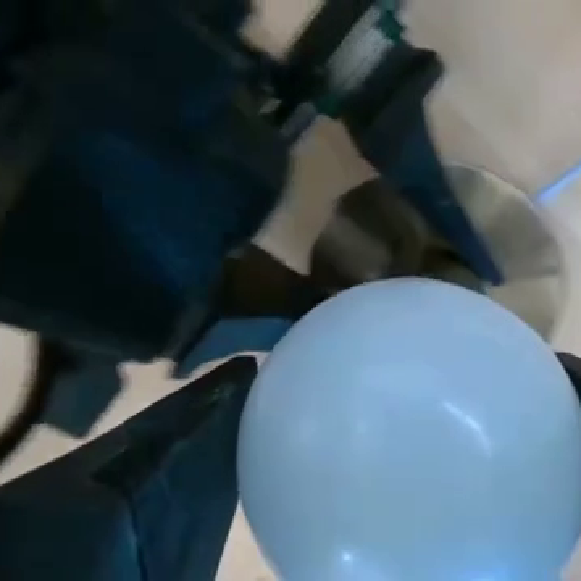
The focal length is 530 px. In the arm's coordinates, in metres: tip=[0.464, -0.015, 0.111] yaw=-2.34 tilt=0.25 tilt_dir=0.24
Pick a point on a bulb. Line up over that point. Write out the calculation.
Bulb: pixel (412, 430)
Where the gripper would land: (412, 380)
Offset right in the image ≈ 0.004 m
Offset up in the image ≈ 0.006 m, after correcting for the viewing angle (in raw pixels, the point is below the landing spot)
Image right, in the arm's axes = (cos(yaw), sin(yaw)) = (cos(-2.34), sin(-2.34)) = (-0.696, -0.718)
Image up, in the arm's axes = (-sin(yaw), cos(yaw)) = (0.718, -0.696)
Move = offset right * image right + offset up * image up = 0.004 * (-0.696, -0.718) + 0.006 * (0.718, -0.696) = (0.002, -0.007) m
Target = tip + move = (0.464, -0.015) + (0.002, -0.007) = (0.466, -0.022) m
Length of the move = sqrt(0.002^2 + (-0.007)^2) = 0.007 m
Lined up before moving (within 0.02 m)? 0.007 < 0.02, so yes
